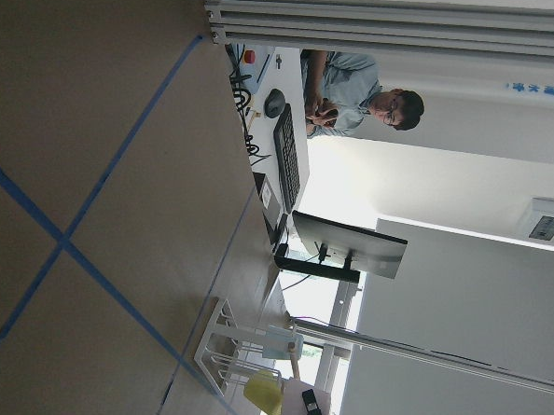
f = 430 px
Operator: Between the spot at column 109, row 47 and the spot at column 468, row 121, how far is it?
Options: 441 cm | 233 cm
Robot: 233 cm
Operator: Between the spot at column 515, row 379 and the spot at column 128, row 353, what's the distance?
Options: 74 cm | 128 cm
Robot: 128 cm
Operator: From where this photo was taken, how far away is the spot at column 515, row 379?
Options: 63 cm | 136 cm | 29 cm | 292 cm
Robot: 136 cm
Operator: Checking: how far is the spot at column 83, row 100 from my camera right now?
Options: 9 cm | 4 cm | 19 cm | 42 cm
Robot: 42 cm
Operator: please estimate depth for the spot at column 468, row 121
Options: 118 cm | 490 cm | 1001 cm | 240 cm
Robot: 240 cm
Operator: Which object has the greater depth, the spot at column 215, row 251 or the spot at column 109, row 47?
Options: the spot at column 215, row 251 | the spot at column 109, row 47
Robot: the spot at column 215, row 251
